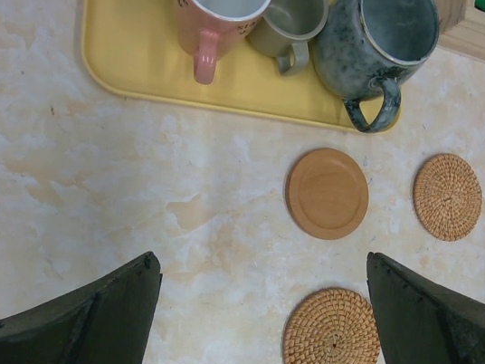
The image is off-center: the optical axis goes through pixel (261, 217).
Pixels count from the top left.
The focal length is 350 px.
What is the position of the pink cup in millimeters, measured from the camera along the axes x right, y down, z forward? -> (-34, -130, 239)
